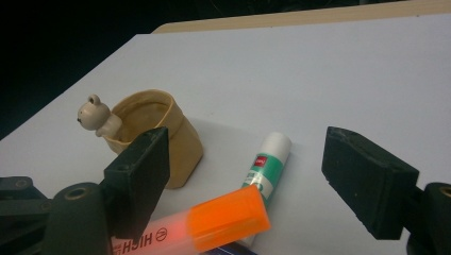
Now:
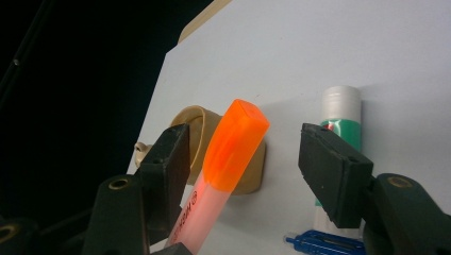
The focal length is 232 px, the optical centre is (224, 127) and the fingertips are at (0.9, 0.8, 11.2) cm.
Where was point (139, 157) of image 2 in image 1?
[88, 111]
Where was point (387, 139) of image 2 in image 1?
[296, 185]
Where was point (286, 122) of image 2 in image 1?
[227, 145]
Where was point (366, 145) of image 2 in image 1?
[281, 183]
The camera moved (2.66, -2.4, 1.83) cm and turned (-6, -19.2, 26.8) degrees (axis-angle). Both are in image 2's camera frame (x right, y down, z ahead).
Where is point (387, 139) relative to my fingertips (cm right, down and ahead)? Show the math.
Same point in image 1: (296, 185)
Lens distortion: small
Corrected for the turn = (296, 185) rotated by (6, 19.2, -26.8) degrees = (408, 104)
Disparity in y = 104 - 139 = -35 px
Pixels from centre = 104 - 127 = -23 px
Depth = (focal length * move down - pixels from centre * move ahead) / disparity = (232 * (-2.4) - (-23) * 1.83) / (-35) = (-556.8 - (-42.09)) / (-35) = -514.71 / (-35) = 14.7 cm
Right of the camera ≈ 10.5 cm
Down from the camera ≈ 0.8 cm
From the fingertips = (right, down, depth) - fingertips = (10.5, 0.8, 14.7) - (0.9, 0.8, 11.2) = (9.6, 0.0, 3.5) cm
If I closed now, would that point be between the fingertips? no
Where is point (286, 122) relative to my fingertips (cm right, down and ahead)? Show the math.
Same point in image 1: (227, 145)
Lens distortion: small
Corrected for the turn = (227, 145) rotated by (6, 19.2, -26.8) degrees = (308, 99)
Disparity in y = 99 - 122 = -23 px
Pixels from centre = 99 - 127 = -28 px
Depth = (focal length * move down - pixels from centre * move ahead) / disparity = (232 * (-2.4) - (-28) * 1.83) / (-23) = (-556.8 - (-51.24)) / (-23) = -505.56 / (-23) = 22.0 cm
Right of the camera = (x - centre x) * depth / focal length = (286 - 224) * 22.0 / 232 = 5.9 cm
Down from the camera = (y - centre y) * depth / focal length = (122 - 127) * 22.0 / 232 = -0.5 cm
From the fingertips = (right, down, depth) - fingertips = (5.9, -0.5, 22.0) - (0.9, 0.8, 11.2) = (5.0, -1.3, 10.8) cm
If I closed now, would that point be between the fingertips? no
